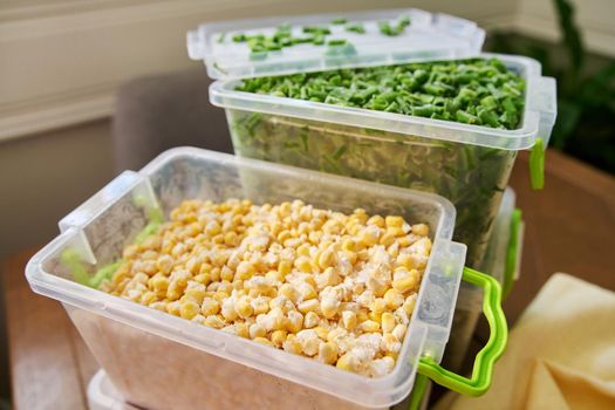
Question: What's the span of the container lid along its longest direction?
[a] 260mm
[b] 563mm
Answer: [a] 260mm

Question: What's the camera's distance to the container lid?
[a] 682mm
[b] 1311mm
[c] 2519mm
Answer: [a] 682mm

